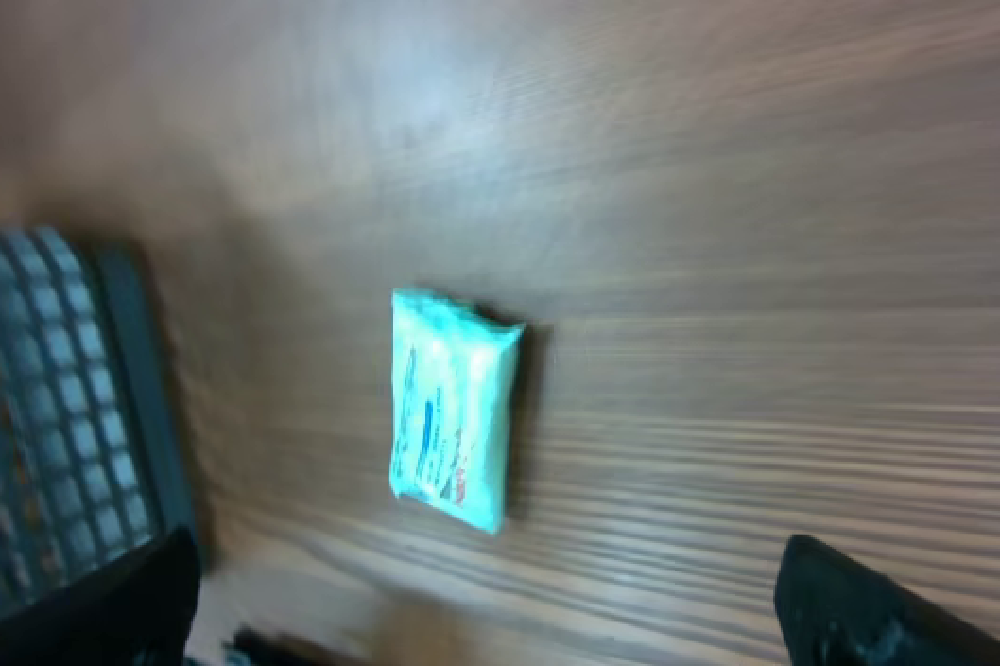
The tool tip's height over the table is 20 centimetres.
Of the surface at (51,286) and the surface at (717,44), the surface at (717,44) is lower.
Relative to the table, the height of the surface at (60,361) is 8 centimetres.
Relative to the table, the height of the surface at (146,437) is 3 centimetres.
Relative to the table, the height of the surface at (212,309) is 0 centimetres.
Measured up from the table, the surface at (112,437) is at 5 centimetres.
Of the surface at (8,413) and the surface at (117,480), the surface at (117,480) is lower.
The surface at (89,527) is 9 centimetres above the table.
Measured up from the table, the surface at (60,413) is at 8 centimetres.
